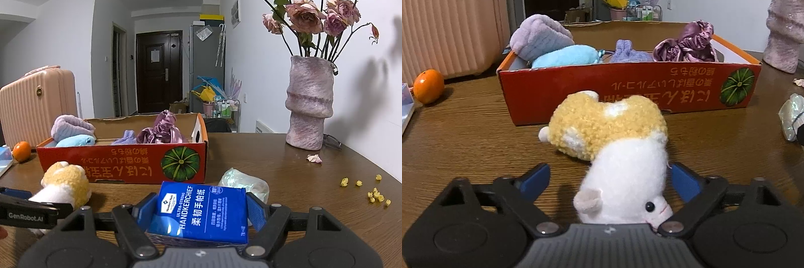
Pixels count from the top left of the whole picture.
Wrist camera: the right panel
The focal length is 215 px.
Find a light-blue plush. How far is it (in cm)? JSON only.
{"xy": [566, 56], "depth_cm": 22.4}
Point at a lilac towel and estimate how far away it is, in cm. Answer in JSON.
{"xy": [539, 38], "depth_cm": 23.0}
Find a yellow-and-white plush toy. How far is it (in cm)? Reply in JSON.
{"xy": [612, 144], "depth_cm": 14.8}
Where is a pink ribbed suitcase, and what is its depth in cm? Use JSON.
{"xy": [440, 23], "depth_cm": 26.3}
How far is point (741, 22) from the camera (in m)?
0.827
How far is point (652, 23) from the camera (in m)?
0.408
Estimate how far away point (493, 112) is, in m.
0.258
